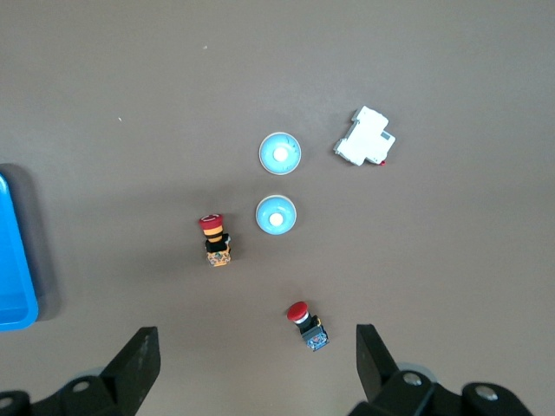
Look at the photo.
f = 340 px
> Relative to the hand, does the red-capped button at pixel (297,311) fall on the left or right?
For the red-capped button at pixel (297,311), it's right.
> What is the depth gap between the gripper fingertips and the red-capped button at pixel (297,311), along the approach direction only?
Estimated 368 mm.
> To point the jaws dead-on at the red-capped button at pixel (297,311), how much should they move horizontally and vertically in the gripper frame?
Shift 45 mm to the right and 151 mm down.
